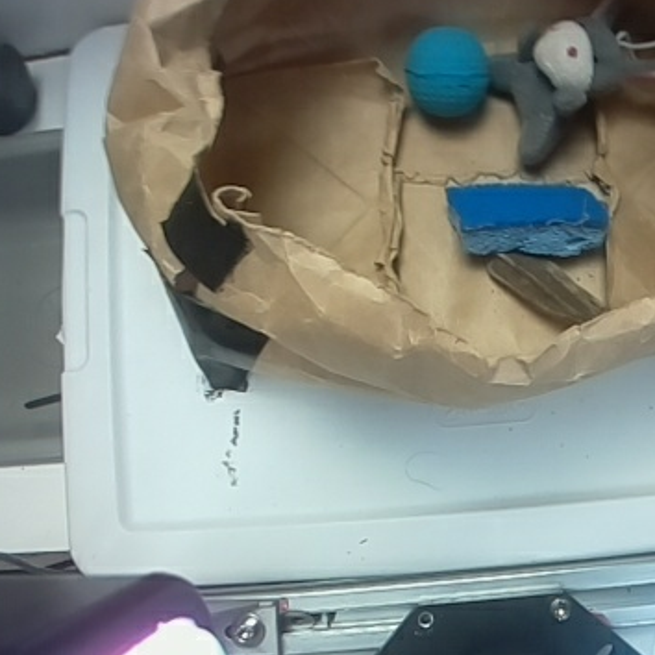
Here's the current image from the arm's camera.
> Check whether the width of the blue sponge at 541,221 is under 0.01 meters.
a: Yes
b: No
b
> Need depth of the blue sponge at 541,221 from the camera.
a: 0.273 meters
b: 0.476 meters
a
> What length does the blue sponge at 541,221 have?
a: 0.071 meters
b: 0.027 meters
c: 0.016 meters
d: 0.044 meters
a
